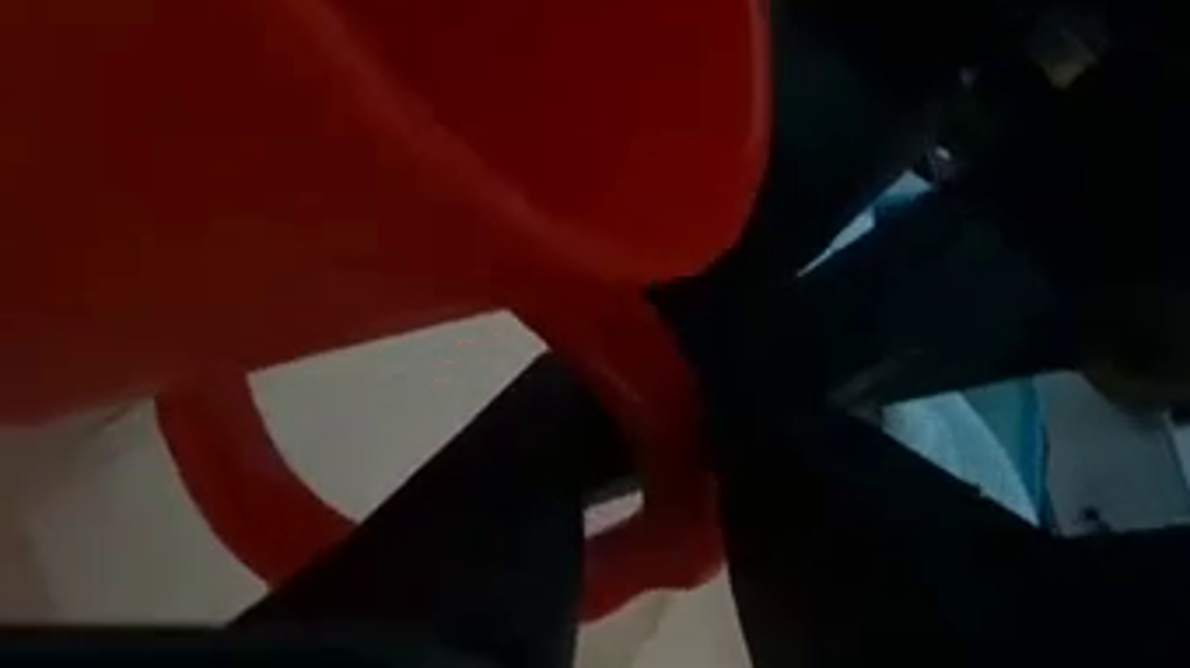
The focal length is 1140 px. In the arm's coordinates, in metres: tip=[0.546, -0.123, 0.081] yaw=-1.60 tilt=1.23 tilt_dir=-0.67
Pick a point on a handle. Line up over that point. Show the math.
Handle: at (271, 519)
Going straight down, the gripper lands at: (273, 486)
Offset right in the image ~ -0.001 m
Offset up in the image ~ -0.004 m
Image right, in the arm's axes = (cos(yaw), sin(yaw)) = (cos(-1.60), sin(-1.60)) = (-0.029, -1.000)
Image up, in the arm's axes = (-sin(yaw), cos(yaw)) = (1.000, -0.029)
Move = offset right * image right + offset up * image up = -0.001 * (-0.029, -1.000) + (-0.004) * (1.000, -0.029) = (-0.004, 0.001) m
Goal = tip + move = (0.546, -0.123) + (-0.004, 0.001) = (0.542, -0.122) m
Distance to move = sqrt((-0.004)**2 + 0.001**2) = 0.004 m
Lined up before moving (within 0.02 m)? 0.004 < 0.02, so yes
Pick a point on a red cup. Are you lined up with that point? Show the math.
Red cup: at (120, 29)
Going straight down, the gripper lands at: (273, 486)
Offset right in the image ~ -0.063 m
Offset up in the image ~ 0.004 m
Image right, in the arm's axes = (cos(yaw), sin(yaw)) = (cos(-1.60), sin(-1.60)) = (-0.029, -1.000)
Image up, in the arm's axes = (-sin(yaw), cos(yaw)) = (1.000, -0.029)
Move = offset right * image right + offset up * image up = -0.063 * (-0.029, -1.000) + 0.004 * (1.000, -0.029) = (0.006, 0.063) m
Goal = tip + move = (0.546, -0.123) + (0.006, 0.063) = (0.552, -0.060) m
Distance to move = sqrt(0.006**2 + 0.063**2) = 0.063 m
Lined up (within 0.02 m)? 0.063 >= 0.02, so no
